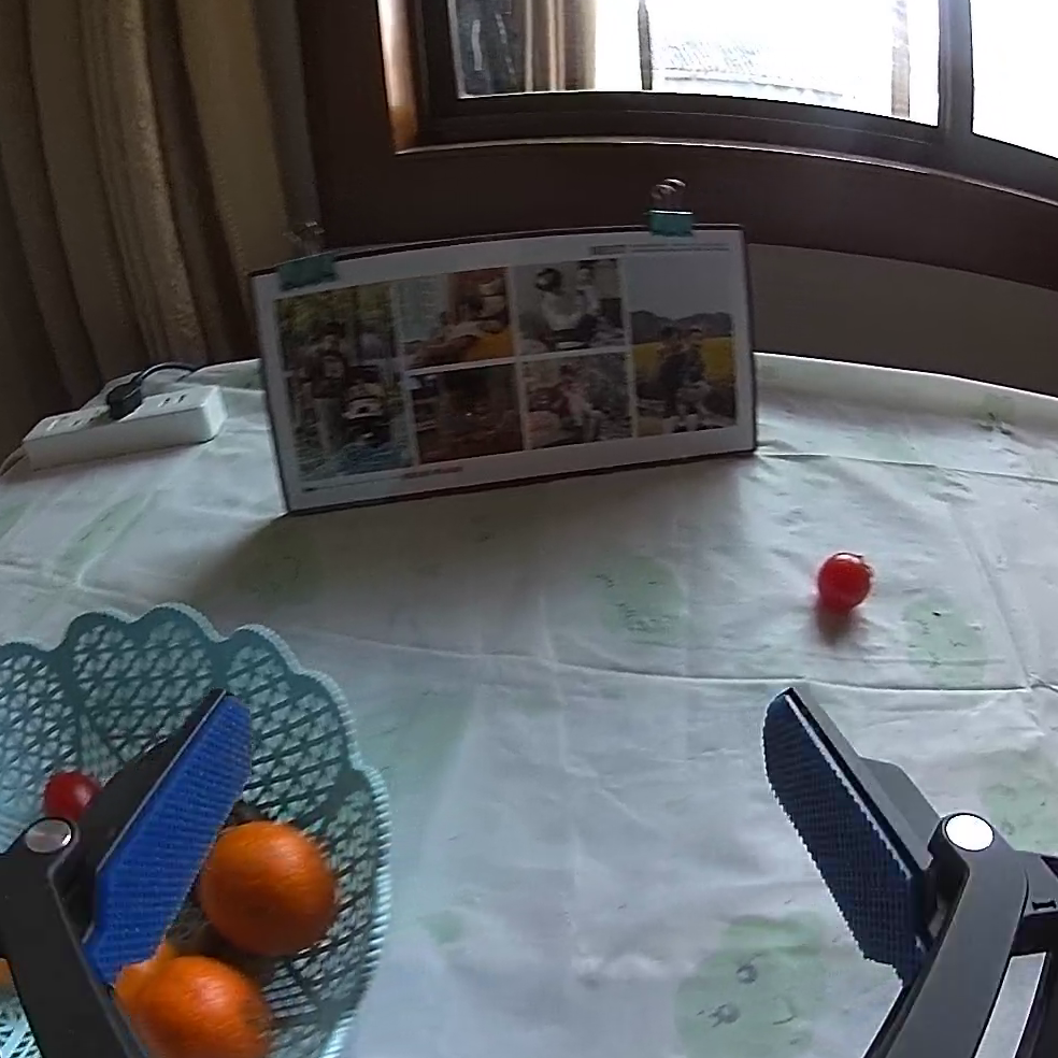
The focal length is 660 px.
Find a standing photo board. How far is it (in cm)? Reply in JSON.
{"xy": [510, 370], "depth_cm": 37.1}
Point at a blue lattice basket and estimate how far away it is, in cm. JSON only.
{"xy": [5, 733], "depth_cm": 20.4}
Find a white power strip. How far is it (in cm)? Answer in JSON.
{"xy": [122, 440], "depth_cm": 46.2}
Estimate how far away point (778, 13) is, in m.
0.669
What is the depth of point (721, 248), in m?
0.362
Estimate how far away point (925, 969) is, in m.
0.044
